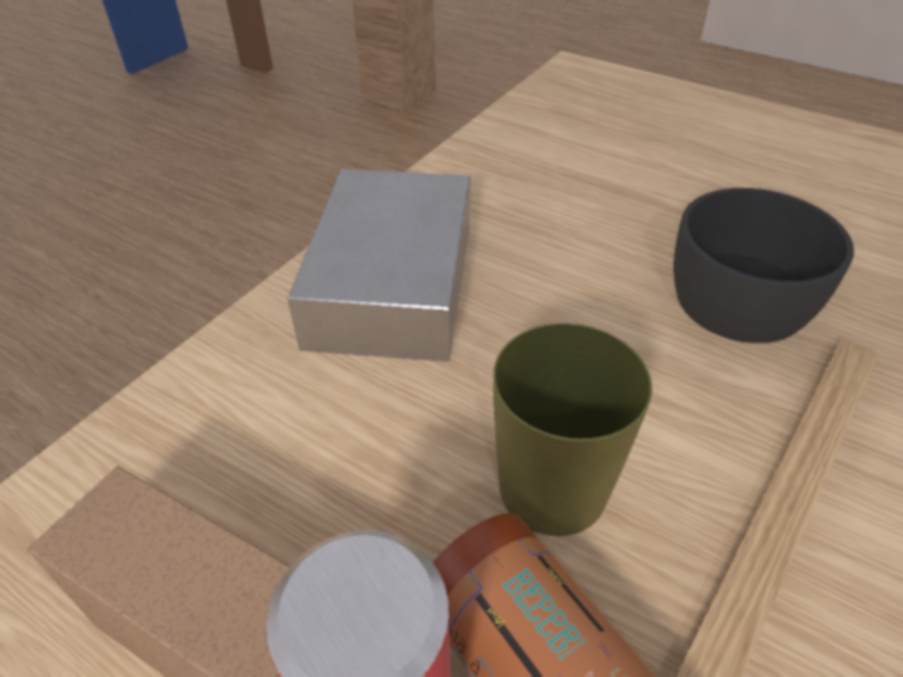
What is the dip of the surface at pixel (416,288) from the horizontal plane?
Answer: 0 degrees
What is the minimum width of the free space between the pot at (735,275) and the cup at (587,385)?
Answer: 12.7 centimeters
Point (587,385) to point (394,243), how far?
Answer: 17.2 centimeters
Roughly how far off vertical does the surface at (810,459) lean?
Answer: 90 degrees
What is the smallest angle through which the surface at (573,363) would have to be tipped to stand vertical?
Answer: 4 degrees
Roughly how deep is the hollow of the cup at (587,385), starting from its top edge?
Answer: 8.9 centimeters
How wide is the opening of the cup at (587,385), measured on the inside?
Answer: 7.1 centimeters
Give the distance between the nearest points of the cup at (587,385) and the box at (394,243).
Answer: 7.8 centimeters
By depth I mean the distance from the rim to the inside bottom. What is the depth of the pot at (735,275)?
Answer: 5.1 centimeters
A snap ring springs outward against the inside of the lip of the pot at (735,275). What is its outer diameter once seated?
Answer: 9.9 centimeters
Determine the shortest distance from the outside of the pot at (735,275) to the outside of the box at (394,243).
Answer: 14.6 centimeters
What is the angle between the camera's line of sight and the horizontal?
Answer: 45 degrees
